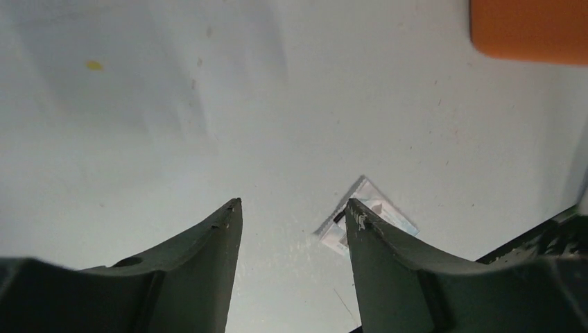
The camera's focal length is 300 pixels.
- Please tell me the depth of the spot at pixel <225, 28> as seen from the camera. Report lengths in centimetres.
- 15.0 centimetres
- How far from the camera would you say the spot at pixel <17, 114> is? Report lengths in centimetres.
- 12.7 centimetres
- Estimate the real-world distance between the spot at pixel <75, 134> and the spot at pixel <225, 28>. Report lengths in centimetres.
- 8.8 centimetres
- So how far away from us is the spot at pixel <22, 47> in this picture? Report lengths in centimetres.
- 12.0 centimetres
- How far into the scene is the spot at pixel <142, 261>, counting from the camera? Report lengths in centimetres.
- 7.2 centimetres
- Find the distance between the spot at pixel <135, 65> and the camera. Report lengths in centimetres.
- 13.9 centimetres
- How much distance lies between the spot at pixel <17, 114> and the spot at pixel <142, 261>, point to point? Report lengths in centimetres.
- 11.0 centimetres
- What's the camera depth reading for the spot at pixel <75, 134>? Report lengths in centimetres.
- 13.9 centimetres
